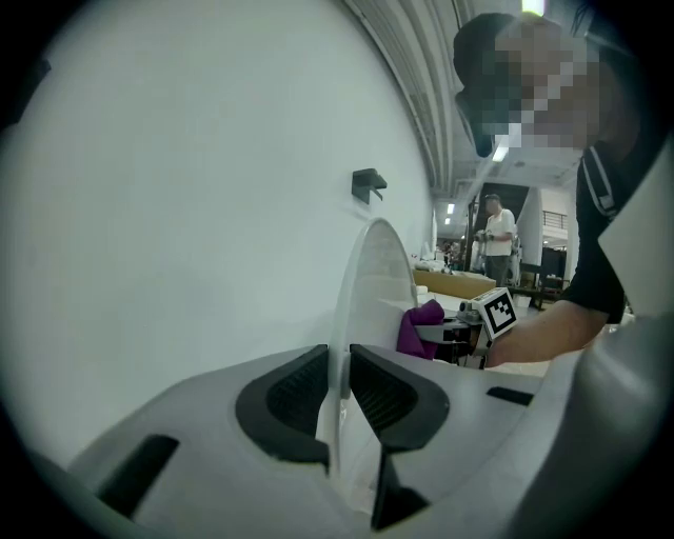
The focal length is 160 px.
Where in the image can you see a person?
[495,237]

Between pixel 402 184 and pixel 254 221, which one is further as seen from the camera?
pixel 402 184

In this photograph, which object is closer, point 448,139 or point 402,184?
point 402,184

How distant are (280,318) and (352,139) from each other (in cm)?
74.1

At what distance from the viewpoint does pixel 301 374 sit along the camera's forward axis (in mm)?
79

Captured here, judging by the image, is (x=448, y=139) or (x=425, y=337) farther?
(x=448, y=139)

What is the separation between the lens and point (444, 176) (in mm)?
2742

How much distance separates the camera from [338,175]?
0.534 m

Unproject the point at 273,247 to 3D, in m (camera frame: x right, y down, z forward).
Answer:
(-0.153, -0.049, 0.362)

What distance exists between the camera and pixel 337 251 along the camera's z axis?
1.892 feet

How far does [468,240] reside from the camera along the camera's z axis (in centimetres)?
399.4

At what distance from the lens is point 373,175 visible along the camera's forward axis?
572 millimetres

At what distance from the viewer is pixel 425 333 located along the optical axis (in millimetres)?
244

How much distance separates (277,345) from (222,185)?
15.61 inches

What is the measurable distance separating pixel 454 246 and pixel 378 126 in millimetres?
5170

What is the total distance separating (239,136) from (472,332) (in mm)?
579

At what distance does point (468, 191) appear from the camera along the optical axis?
3.236 metres

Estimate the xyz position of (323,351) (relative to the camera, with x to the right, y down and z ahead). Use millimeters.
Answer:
(-9, 55, 99)
